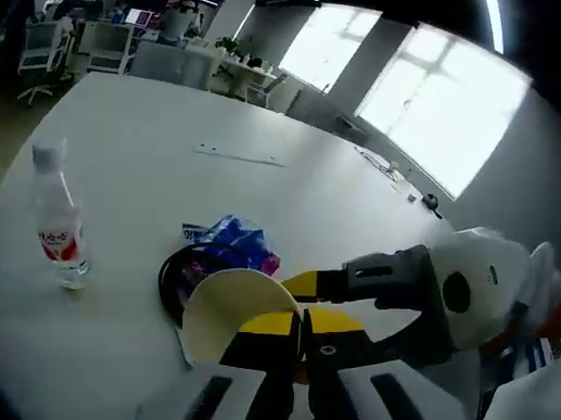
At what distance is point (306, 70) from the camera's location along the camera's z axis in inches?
137.99

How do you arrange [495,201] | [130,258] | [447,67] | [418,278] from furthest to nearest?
1. [447,67]
2. [495,201]
3. [130,258]
4. [418,278]

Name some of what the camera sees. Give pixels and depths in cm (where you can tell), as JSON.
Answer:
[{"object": "black ring", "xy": [173, 269]}, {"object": "blue packet", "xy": [232, 238], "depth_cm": 32.7}, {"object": "cup", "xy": [229, 308], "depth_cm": 11.6}, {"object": "bottle", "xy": [60, 223]}, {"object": "bench", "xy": [143, 156], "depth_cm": 40.9}]

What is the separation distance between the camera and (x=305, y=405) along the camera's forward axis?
7.97 inches

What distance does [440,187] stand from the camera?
2.032m

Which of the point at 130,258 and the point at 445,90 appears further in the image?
the point at 445,90

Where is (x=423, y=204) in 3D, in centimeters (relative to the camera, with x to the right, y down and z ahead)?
(106.0, -3.9, 146.2)

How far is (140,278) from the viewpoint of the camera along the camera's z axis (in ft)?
0.786

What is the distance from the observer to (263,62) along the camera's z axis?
10.724 feet

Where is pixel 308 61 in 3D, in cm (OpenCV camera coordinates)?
(44.8, -267.0, 346.4)

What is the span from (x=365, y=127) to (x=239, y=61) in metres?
2.115

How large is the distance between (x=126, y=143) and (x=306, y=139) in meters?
0.844

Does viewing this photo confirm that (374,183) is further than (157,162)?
Yes

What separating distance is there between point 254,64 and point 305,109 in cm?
166.7

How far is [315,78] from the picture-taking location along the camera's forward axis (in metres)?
3.370

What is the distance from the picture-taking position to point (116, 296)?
0.203 metres

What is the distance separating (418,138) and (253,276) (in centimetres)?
280.5

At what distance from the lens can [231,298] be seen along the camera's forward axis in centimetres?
11.6
